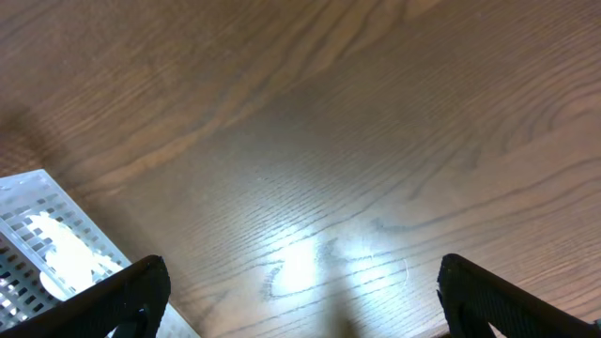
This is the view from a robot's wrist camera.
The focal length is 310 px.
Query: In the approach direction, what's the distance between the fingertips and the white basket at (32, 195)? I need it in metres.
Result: 0.212
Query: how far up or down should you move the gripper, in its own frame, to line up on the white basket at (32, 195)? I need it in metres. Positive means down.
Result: 0.093
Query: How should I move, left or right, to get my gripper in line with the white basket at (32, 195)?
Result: left
